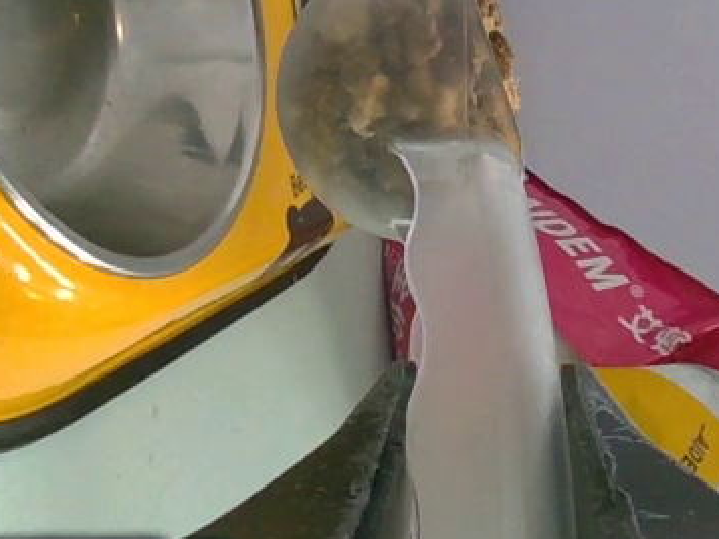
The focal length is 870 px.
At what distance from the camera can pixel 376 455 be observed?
10.0cm

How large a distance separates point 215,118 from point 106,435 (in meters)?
0.101

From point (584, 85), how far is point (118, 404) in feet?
2.461

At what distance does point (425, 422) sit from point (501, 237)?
0.036 metres

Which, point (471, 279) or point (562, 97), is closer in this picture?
point (471, 279)

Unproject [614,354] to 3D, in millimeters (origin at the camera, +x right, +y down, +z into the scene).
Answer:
(134, 45, 441)

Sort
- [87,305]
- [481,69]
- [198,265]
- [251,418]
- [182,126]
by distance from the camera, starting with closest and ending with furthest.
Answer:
[481,69]
[87,305]
[198,265]
[182,126]
[251,418]

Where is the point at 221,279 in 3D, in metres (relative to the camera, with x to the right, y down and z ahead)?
(-0.038, 0.003, 0.261)

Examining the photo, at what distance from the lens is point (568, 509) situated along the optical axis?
11.0 centimetres

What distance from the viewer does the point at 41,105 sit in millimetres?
246

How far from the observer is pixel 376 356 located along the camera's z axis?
51.6cm

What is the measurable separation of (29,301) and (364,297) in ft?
1.033

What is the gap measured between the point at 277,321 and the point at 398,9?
25.0 centimetres

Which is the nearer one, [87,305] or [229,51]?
[87,305]

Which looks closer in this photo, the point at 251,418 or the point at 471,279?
the point at 471,279

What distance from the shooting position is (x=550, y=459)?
0.374 feet

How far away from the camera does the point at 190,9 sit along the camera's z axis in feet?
0.898

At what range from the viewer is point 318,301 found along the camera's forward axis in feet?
1.440

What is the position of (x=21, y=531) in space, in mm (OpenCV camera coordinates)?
(-86, 68, 242)

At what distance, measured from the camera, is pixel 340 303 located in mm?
470

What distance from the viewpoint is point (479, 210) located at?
141 mm

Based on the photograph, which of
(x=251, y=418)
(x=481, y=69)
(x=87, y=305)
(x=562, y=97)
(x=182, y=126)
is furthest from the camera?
(x=562, y=97)

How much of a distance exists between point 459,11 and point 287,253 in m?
0.163
